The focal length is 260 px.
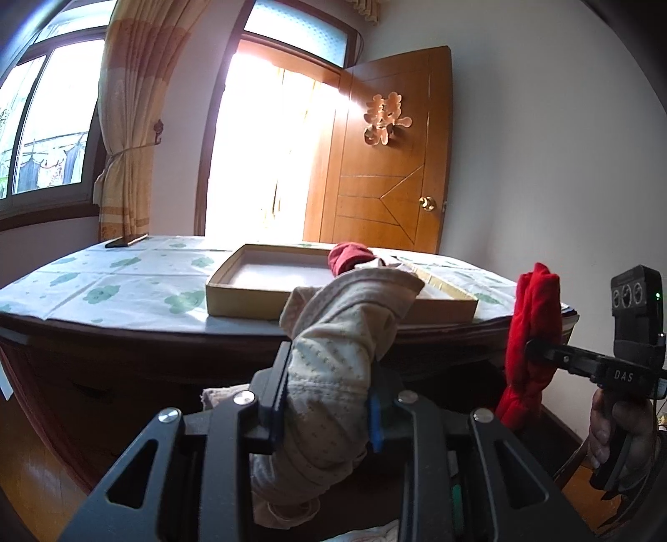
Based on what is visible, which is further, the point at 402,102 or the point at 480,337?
the point at 402,102

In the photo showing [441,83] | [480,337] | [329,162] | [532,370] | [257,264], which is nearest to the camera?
[532,370]

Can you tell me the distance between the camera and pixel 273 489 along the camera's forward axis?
79 mm

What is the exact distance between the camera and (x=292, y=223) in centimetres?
316.1

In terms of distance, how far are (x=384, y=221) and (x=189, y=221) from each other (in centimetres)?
96.9

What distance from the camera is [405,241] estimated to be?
3.790ft

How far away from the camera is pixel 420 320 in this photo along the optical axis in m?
0.254

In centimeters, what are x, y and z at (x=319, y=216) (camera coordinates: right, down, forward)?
(-4.6, -44.7, 161.3)

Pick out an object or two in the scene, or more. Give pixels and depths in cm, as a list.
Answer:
- shallow cardboard box (242, 298): 21.6 cm
- wooden door (388, 166): 115.6 cm

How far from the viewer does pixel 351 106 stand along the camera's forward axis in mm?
1248

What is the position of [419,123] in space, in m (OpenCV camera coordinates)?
(0.442, -0.770, 0.976)

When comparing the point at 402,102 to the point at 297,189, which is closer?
the point at 402,102

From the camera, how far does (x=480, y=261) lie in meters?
0.957

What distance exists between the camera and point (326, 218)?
153.4cm

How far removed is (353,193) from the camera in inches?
52.96

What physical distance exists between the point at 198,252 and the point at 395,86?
1.289 metres

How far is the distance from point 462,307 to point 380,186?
3.577 feet

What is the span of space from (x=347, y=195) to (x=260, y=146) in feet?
6.238
